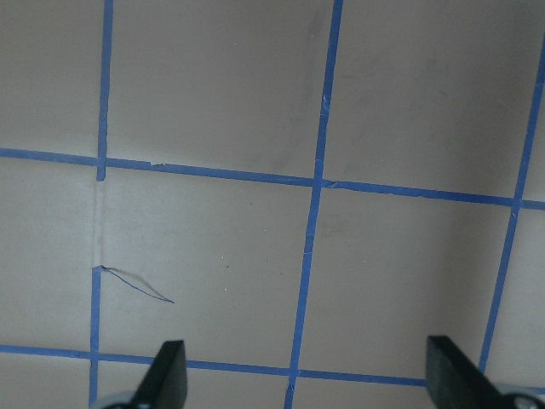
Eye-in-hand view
Q1. Need depth of pixel <309, 31> from the camera.
A1. 42.9 cm.

Q2. the depth at pixel <33, 246>?
A2. Pixel <33, 246> sits about 46.0 cm away.

Q3. What depth does the camera see pixel <179, 370> at?
A3. The camera is 13.6 cm from pixel <179, 370>.

Q4. Find the distance between pixel <317, 135> and the camera.
A4. It's about 44.8 cm away.

Q5. How far off is pixel <220, 290> from whoever took this picture?
A5. About 47.5 cm from the camera.

Q6. How much distance separates the camera from pixel <503, 188>?
A6. That's 46.3 cm.

Q7. How far does pixel <30, 259> lie from the point of view of this shot?
A7. Looks like 46.3 cm.

